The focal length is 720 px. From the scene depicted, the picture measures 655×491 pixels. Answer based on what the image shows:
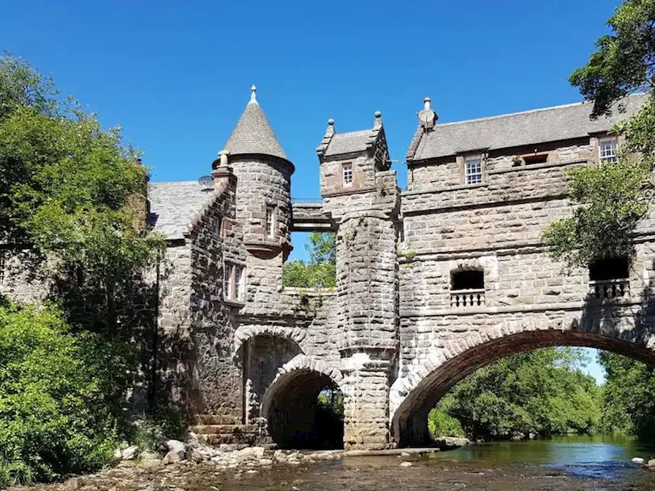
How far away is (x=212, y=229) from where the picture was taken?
83.9 feet

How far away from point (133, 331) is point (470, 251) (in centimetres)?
1159

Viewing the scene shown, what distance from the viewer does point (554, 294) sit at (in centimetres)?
2230

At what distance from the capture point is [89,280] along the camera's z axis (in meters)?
23.9

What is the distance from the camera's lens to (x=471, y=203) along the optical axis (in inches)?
929

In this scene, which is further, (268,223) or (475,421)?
(475,421)

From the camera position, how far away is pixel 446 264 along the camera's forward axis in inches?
937

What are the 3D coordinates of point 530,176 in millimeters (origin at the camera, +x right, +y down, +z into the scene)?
(6517, -2219, 22989)

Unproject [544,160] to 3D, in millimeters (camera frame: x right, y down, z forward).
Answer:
(8418, -3296, 27685)

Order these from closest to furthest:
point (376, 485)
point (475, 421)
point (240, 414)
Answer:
point (376, 485) < point (240, 414) < point (475, 421)

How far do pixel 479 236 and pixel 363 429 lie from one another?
7.27 meters

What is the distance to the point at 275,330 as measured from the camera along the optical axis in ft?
86.4

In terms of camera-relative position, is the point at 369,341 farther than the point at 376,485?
Yes

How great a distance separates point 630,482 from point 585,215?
6436 millimetres

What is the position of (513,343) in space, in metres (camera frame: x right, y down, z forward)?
(6.28, 3.31, 24.15)

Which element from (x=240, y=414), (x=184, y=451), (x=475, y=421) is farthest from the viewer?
(x=475, y=421)

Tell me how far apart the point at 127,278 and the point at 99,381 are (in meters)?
5.64

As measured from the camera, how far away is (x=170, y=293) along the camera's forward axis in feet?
79.7

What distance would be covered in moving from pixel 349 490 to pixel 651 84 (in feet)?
41.1

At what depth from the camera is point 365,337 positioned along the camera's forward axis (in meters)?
23.0

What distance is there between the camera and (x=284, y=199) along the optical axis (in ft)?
92.2

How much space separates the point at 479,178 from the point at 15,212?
16.3 m

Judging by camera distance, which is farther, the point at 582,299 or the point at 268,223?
the point at 268,223
